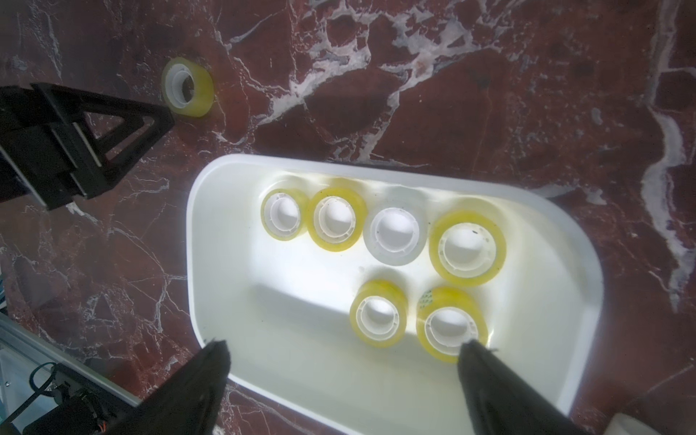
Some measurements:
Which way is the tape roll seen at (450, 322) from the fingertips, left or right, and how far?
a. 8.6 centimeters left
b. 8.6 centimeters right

b

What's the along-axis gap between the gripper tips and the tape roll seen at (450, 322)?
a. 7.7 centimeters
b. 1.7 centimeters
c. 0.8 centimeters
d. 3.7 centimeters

a

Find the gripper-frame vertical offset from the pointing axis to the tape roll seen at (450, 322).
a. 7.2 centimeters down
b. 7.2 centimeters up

a

